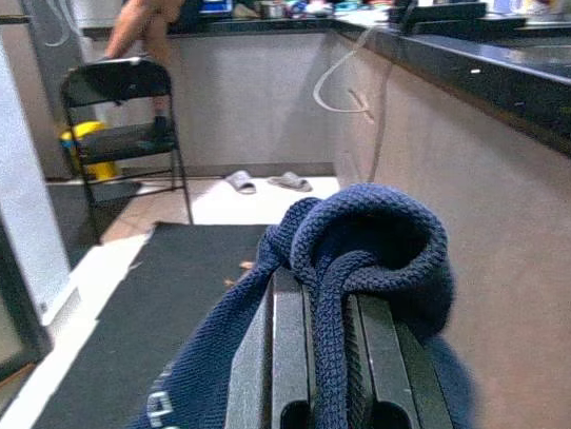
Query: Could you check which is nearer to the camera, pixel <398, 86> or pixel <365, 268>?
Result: pixel <365, 268>
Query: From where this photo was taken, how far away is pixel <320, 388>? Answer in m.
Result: 0.073
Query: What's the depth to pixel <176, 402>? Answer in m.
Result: 0.108
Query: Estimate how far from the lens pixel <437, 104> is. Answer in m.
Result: 0.715
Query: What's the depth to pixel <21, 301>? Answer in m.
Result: 1.053
